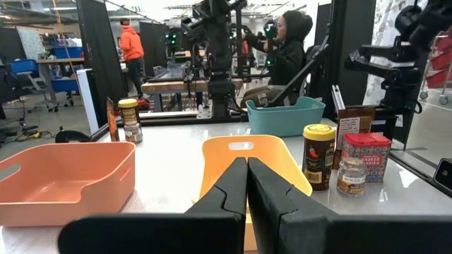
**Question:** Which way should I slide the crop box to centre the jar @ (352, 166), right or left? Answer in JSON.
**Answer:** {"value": "right"}

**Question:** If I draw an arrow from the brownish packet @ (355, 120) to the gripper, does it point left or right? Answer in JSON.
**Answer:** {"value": "left"}

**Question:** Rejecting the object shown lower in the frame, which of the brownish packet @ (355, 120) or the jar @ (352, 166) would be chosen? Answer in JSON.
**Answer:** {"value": "the brownish packet"}

